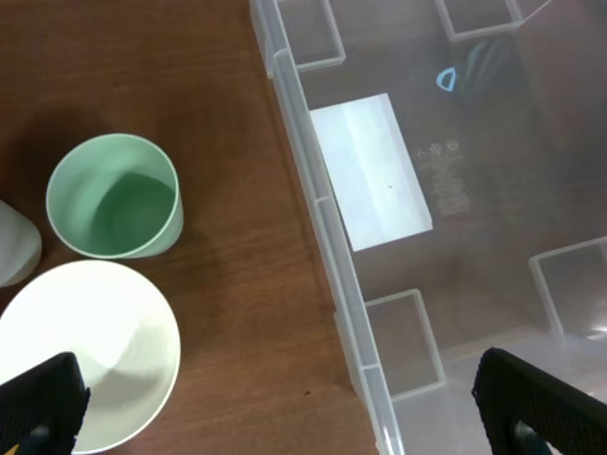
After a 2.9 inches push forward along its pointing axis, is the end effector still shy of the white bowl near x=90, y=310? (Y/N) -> Y
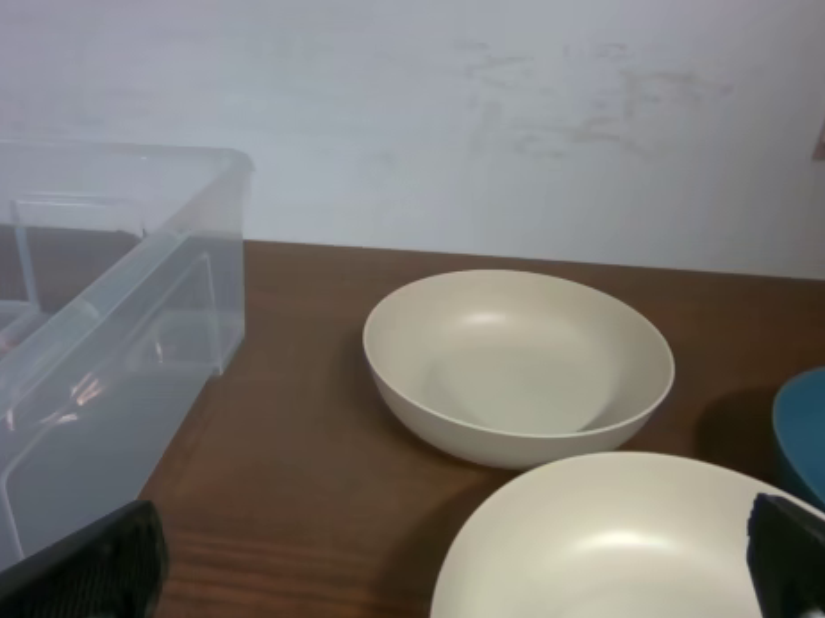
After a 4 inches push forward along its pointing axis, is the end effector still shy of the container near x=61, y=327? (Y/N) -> Y
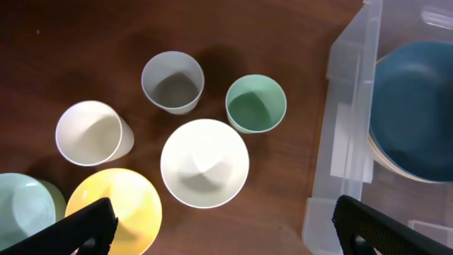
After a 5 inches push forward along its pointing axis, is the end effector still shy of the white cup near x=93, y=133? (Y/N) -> Y
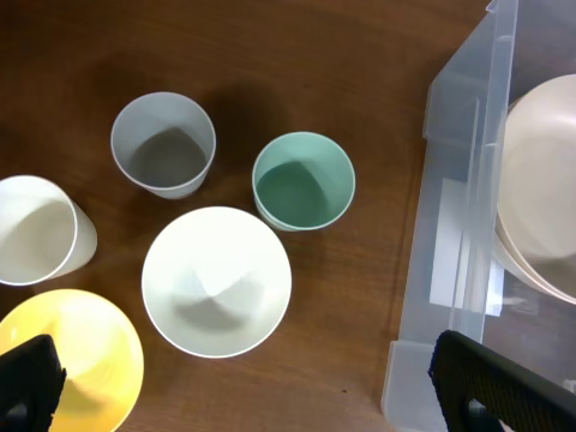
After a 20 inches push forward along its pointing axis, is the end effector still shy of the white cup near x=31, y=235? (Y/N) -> N
